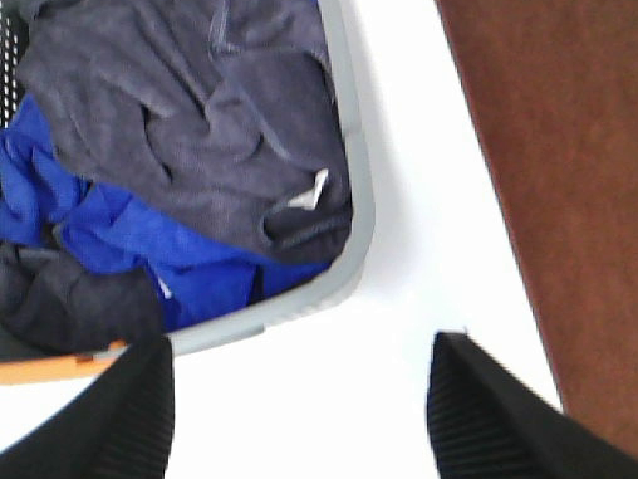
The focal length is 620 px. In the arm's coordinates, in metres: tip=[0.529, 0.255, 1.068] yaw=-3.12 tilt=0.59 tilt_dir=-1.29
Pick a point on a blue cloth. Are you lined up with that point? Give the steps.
Blue cloth: at (113, 233)
Where the gripper would land: (366, 353)
Gap right in the picture: about -0.166 m
Gap up in the picture: about 0.078 m
Picture right, in the arm's axes = (cos(yaw), sin(yaw)) = (cos(-3.12), sin(-3.12)) = (-1.000, -0.022)
Picture up, in the arm's axes = (-sin(yaw), cos(yaw)) = (0.022, -1.000)
Move = gap right * picture right + gap up * picture up = -0.166 * (-1.000, -0.022) + 0.078 * (0.022, -1.000) = (0.168, -0.074) m
New position = tip + move = (0.529, 0.255) + (0.168, -0.074) = (0.697, 0.181) m
Distance to move = sqrt(0.168^2 + (-0.074)^2) = 0.184 m
Lined up (within 0.02 m)? 0.184 >= 0.02, so no
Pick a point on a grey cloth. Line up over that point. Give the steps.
Grey cloth: at (177, 76)
Where the gripper would land: (366, 353)
Gap right in the picture: about -0.122 m
Gap up in the picture: about 0.183 m
Picture right, in the arm's axes = (cos(yaw), sin(yaw)) = (cos(-3.12), sin(-3.12)) = (-1.000, -0.022)
Picture up, in the arm's axes = (-sin(yaw), cos(yaw)) = (0.022, -1.000)
Move = gap right * picture right + gap up * picture up = -0.122 * (-1.000, -0.022) + 0.183 * (0.022, -1.000) = (0.126, -0.180) m
New position = tip + move = (0.529, 0.255) + (0.126, -0.180) = (0.655, 0.075) m
Distance to move = sqrt(0.126^2 + (-0.180)^2) = 0.220 m
Already lined up (within 0.02 m)? 0.220 >= 0.02, so no
